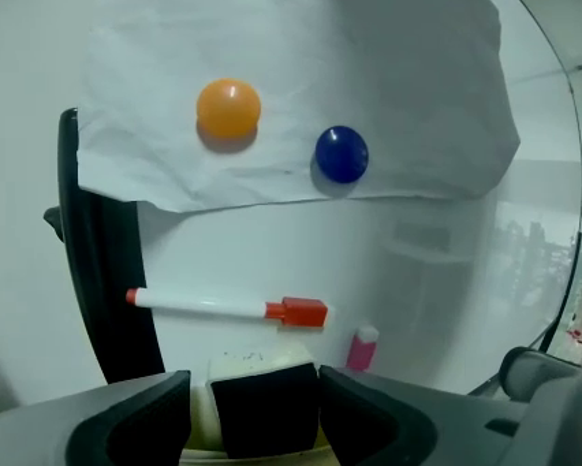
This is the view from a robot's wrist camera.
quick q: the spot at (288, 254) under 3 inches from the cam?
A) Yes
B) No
B)
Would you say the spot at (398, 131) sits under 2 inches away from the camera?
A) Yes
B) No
B)
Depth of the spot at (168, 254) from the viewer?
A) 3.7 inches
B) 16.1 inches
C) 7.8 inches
A)
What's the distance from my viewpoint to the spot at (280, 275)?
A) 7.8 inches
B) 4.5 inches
B)
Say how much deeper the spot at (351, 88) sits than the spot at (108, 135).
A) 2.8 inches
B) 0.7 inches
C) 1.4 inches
C)
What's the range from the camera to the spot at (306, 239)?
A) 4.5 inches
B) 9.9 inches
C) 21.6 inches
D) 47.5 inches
A)
